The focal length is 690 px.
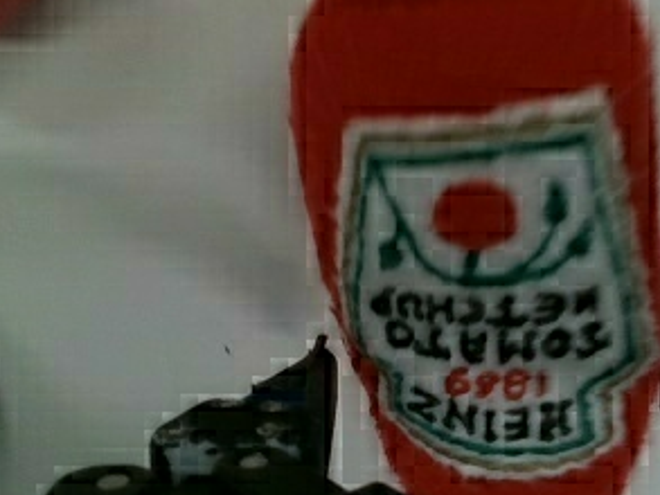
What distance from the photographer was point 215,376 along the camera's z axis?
218 millimetres

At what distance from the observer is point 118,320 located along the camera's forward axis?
0.711ft

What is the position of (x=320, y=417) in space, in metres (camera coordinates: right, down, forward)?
(-0.002, 0.031, 0.127)

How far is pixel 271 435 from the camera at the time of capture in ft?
0.371

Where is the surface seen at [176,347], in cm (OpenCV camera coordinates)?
(-4.7, 3.1, 21.7)

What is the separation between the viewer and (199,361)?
21.7cm

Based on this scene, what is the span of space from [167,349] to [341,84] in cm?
10.6

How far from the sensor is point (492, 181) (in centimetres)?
14.8

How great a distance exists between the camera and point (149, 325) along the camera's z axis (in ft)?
0.709

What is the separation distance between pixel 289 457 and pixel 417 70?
0.087m

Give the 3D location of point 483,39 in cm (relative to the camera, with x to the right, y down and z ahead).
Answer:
(3.3, -4.5, 14.8)

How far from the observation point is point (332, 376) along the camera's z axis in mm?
151

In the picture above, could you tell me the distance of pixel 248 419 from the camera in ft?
0.398

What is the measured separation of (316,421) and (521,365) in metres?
0.055

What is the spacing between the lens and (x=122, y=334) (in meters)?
0.217
